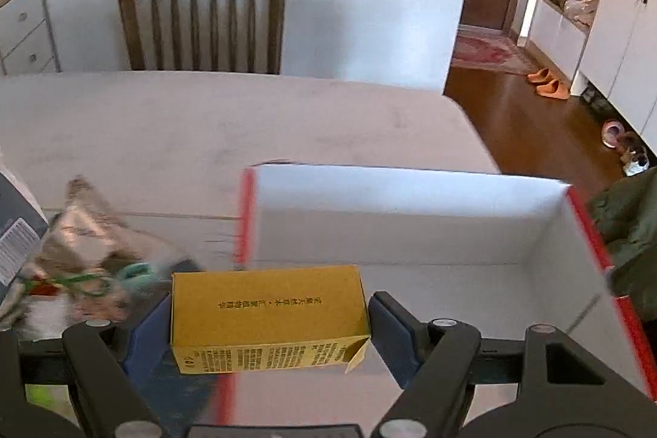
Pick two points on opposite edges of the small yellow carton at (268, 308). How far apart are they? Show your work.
Physical span ≈ 3.4 cm
Edge pixels: (267, 269), (271, 369)
Span in the image = √((271 − 267)² + (369 − 269)²) = 100 px
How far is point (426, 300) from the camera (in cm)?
37.6
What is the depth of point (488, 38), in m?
2.683
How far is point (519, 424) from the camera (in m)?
0.052
